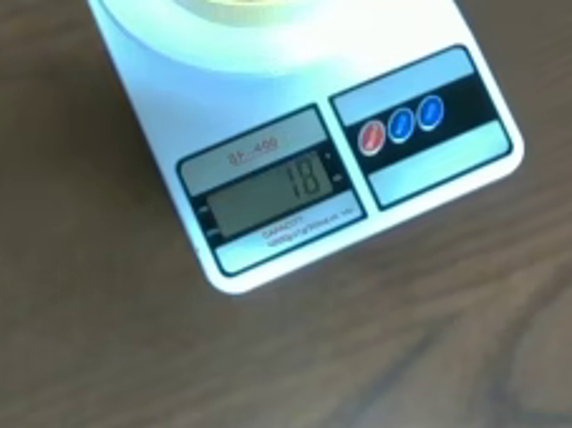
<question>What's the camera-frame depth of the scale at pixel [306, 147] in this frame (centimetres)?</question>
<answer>35.6 centimetres.</answer>
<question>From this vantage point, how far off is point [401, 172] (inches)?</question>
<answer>Close to 14.0 inches.</answer>
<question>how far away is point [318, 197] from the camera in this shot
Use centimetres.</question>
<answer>It's 35.3 centimetres away.</answer>
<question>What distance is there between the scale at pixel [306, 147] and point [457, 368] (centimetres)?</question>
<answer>I get 11.6 centimetres.</answer>
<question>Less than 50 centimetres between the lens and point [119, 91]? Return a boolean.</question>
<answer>true</answer>
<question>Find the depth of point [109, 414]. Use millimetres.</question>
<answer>The depth is 347 millimetres.</answer>
